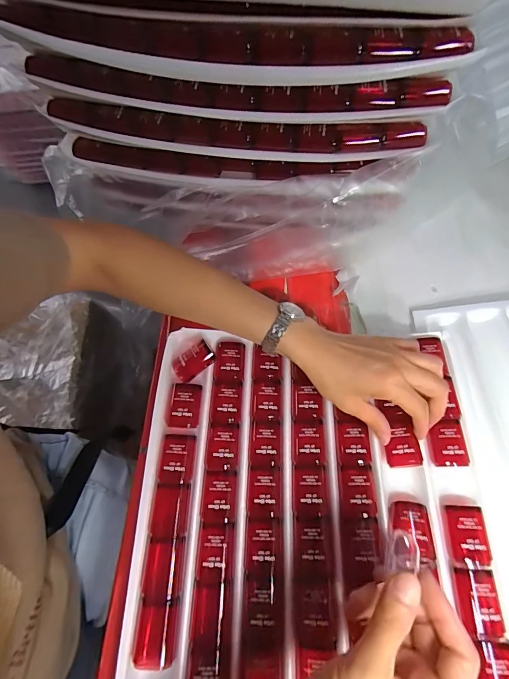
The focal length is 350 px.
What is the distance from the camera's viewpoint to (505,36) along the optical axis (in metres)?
0.41

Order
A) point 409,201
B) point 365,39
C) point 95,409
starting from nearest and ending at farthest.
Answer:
1. point 365,39
2. point 409,201
3. point 95,409

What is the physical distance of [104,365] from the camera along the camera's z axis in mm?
802

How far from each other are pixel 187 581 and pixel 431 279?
392mm

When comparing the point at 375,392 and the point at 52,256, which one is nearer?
the point at 52,256

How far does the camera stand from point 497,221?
1.263ft

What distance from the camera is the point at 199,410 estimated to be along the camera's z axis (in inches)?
13.58

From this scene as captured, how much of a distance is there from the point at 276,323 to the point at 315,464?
136 mm

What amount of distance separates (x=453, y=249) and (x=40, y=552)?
513mm

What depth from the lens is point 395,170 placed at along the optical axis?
30.1cm

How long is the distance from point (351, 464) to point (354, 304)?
0.18m

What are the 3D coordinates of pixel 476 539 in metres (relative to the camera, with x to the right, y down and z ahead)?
(0.180, 0.158, 0.291)

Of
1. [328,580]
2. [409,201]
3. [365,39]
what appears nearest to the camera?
[365,39]

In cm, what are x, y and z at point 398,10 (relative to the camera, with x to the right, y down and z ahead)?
(9.6, -21.9, 20.6)

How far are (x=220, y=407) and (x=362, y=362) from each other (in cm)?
14.3

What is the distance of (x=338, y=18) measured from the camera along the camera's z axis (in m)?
0.22

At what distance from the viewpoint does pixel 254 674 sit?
0.935ft

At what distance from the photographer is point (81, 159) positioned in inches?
14.95

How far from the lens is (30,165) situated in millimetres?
1487

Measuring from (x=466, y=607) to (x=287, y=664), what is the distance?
0.466 ft

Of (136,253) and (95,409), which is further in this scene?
(95,409)

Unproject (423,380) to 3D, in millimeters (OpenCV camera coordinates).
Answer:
(146, 33, 300)

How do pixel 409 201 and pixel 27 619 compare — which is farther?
pixel 409 201
